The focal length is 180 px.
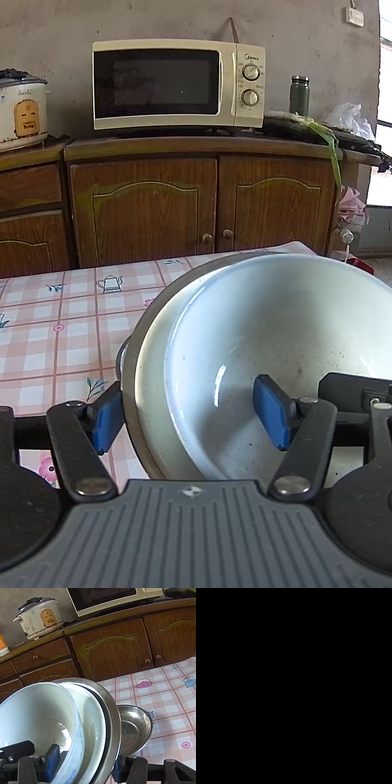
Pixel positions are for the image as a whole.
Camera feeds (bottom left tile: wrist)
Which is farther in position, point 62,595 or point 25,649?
point 62,595

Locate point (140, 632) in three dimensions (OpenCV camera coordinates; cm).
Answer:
(19.8, -24.9, 76.6)

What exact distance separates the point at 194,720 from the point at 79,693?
1.159ft

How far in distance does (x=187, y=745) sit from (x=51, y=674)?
2.562ft

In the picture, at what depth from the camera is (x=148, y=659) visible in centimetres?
81.3

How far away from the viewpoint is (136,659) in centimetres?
82.9

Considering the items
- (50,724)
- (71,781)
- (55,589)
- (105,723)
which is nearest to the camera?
(71,781)

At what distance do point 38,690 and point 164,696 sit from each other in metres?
0.44

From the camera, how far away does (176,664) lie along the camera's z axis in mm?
663

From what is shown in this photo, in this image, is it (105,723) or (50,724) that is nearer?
(105,723)

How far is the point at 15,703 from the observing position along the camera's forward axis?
159 mm

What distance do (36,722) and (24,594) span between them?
4.481 feet

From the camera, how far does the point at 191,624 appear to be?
2.299 ft

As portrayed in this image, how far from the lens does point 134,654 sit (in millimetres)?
817

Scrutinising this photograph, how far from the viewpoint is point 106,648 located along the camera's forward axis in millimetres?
826

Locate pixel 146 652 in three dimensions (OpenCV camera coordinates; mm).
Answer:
(232, -161, 803)

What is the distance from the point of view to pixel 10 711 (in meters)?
0.16
